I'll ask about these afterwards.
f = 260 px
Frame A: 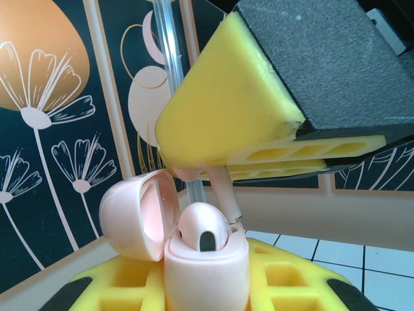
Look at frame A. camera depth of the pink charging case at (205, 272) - 5.3 centimetres
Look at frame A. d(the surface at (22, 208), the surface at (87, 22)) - 44.3 centimetres
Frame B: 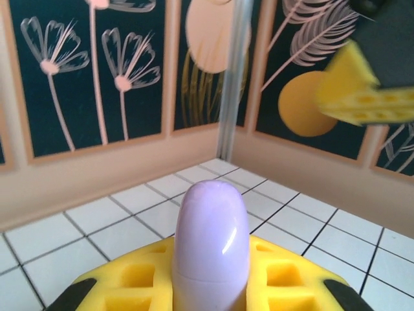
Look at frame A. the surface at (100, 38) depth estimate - 63.8 centimetres
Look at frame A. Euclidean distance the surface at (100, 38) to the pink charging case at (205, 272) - 71.8 centimetres
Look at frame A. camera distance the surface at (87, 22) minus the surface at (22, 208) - 12.6 centimetres
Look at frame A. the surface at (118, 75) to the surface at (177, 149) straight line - 68.2 centimetres
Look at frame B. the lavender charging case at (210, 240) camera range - 6.0 centimetres
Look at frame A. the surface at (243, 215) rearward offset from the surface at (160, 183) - 76.1 centimetres
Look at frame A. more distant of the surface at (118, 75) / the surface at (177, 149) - the surface at (118, 75)
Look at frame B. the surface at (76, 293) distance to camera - 5.8 centimetres
